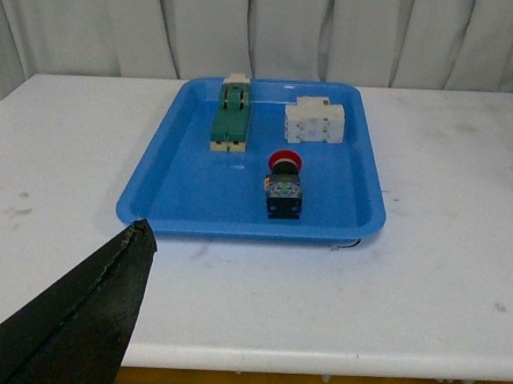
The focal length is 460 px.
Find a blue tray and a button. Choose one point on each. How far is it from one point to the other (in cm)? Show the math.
Blue tray: at (170, 193), depth ≈ 51.0 cm
Button: at (285, 185), depth ≈ 47.6 cm
Offset across the image ≈ 12.9 cm
Depth offset = 51.0 - 47.6 = 3.4 cm
Distance = √(offset across the image² + depth offset²) = √(12.9² + 3.4²) = 13.3 cm
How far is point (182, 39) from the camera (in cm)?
70.6
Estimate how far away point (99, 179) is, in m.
0.535
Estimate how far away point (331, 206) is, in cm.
50.0
